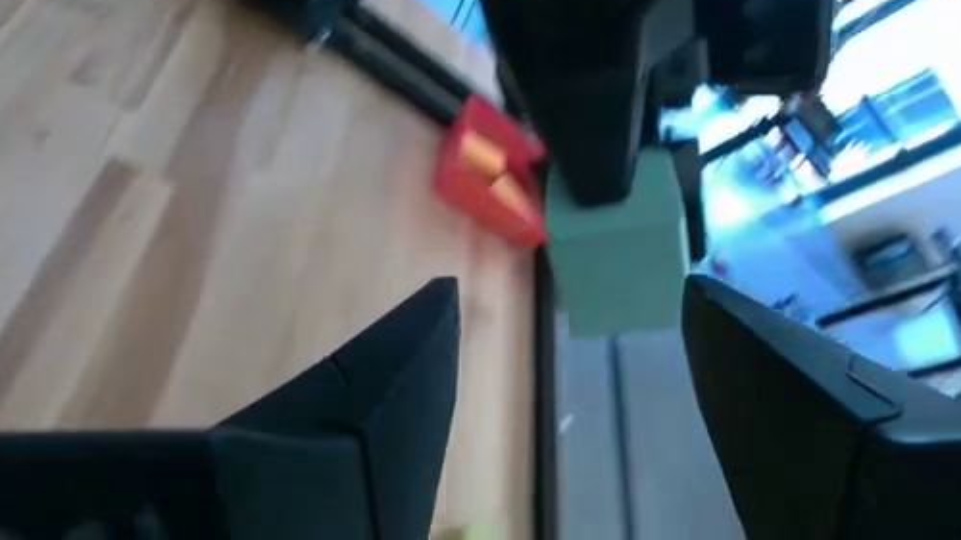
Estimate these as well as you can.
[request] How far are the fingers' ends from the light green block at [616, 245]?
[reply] About 3.7 centimeters from the light green block at [616, 245].
